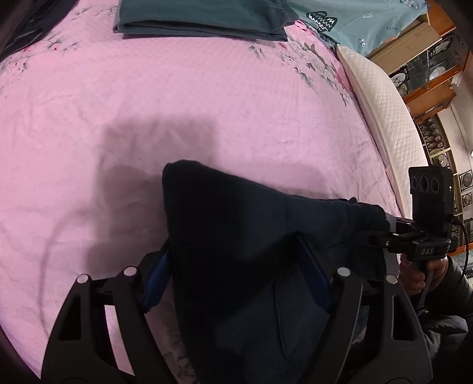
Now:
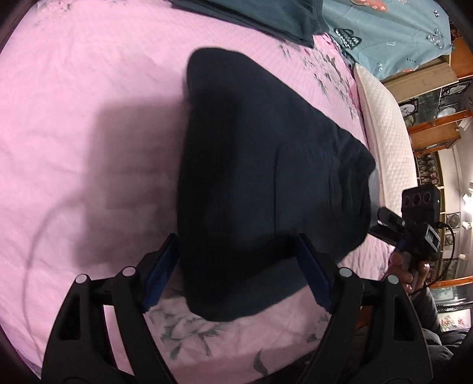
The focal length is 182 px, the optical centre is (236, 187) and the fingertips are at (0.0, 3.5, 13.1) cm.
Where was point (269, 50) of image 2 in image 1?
[239, 55]
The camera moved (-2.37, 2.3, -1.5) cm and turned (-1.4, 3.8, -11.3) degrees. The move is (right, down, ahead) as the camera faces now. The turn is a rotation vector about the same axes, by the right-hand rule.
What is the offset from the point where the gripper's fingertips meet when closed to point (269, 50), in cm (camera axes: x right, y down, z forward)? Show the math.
Same point in image 1: (239, 55)
Lens distortion: too large to triangulate
Depth ≈ 21.9 cm
Right of the camera ≈ 5.1 cm
Down from the camera ≈ -21.4 cm
Offset = (right, down, depth) − fingertips = (5.1, -21.4, 21.9) − (0.0, 3.5, 13.1) = (5.1, -24.9, 8.8) cm
Would closing now pinch that exact spot? no
